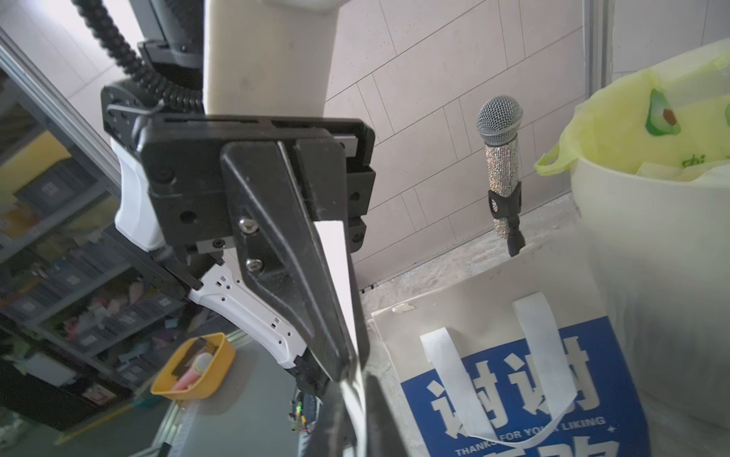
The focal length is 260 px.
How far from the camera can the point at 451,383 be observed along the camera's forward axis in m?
0.24

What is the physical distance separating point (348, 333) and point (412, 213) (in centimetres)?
65.0

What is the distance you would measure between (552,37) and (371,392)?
0.76 metres

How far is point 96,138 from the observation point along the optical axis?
54.4 cm

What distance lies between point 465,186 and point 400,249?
0.785 feet

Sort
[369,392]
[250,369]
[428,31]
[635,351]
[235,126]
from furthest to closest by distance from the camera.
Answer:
[250,369] → [428,31] → [635,351] → [235,126] → [369,392]

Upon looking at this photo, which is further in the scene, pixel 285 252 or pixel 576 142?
pixel 576 142

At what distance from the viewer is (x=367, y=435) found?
0.07m

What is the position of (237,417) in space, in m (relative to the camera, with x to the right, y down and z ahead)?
(-0.277, 0.386, 0.607)

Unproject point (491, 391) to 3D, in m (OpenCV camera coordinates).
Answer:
(0.135, 0.135, 0.249)

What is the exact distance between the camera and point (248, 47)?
10.3 centimetres

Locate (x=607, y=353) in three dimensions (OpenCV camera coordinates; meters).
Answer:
(0.224, 0.091, 0.224)

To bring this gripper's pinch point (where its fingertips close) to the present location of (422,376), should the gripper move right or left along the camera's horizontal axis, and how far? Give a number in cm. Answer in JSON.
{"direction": "right", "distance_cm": 6.7}

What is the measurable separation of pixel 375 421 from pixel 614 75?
76.7cm

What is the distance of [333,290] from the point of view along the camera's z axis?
9.6cm

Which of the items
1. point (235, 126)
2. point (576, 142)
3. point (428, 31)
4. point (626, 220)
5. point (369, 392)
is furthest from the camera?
point (428, 31)

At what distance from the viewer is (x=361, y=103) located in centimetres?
57.6

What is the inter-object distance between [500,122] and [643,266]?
196 millimetres

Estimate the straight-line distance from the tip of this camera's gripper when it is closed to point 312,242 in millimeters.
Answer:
54

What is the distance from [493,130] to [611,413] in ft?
0.97

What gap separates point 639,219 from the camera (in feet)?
0.67

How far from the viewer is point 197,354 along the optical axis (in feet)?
2.61

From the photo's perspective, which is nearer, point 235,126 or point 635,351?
point 235,126

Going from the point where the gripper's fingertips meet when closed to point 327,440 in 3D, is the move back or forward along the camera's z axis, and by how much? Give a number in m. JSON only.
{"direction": "back", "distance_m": 0.029}

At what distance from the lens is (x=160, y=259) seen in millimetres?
367

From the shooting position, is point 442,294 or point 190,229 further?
point 442,294

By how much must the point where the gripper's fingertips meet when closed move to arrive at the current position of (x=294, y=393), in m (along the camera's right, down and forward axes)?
(-0.133, 0.265, 0.478)
